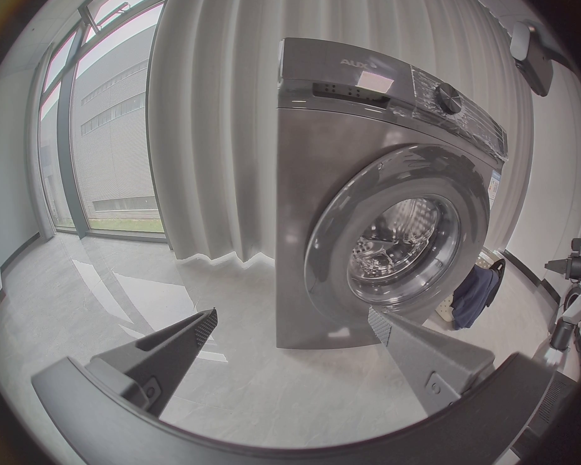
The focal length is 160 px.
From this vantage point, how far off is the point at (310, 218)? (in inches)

That's 11.4 in.

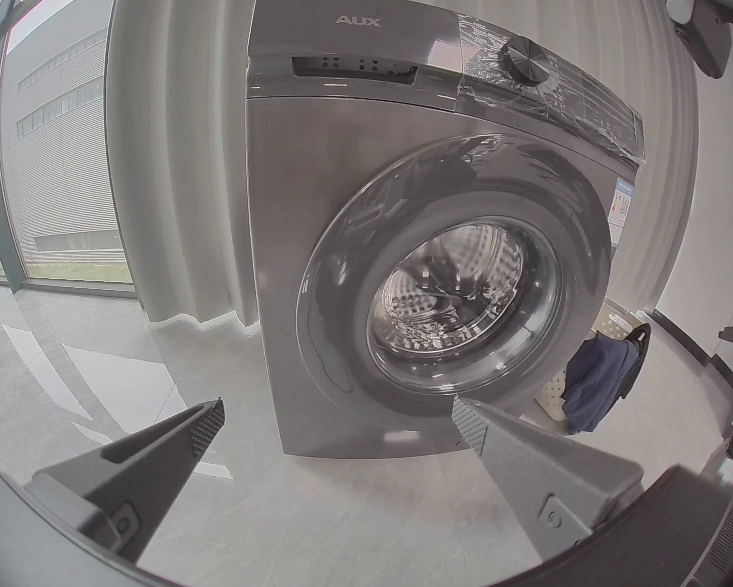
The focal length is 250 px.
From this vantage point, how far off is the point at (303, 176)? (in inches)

That's 9.4 in.

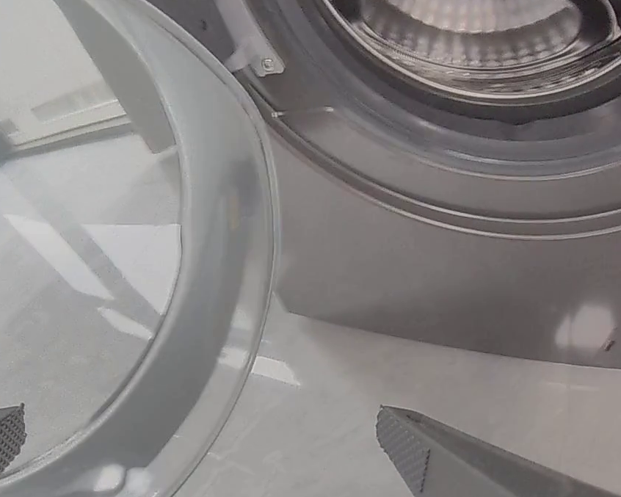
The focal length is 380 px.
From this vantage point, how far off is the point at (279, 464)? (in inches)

That's 18.8 in.

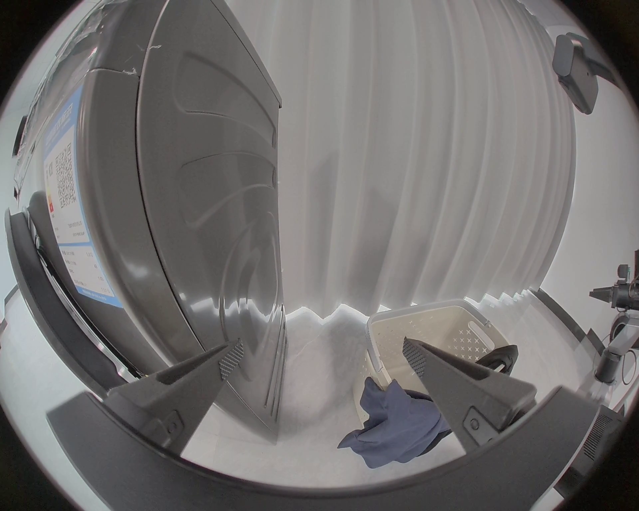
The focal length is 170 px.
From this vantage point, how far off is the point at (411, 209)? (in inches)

That's 25.7 in.

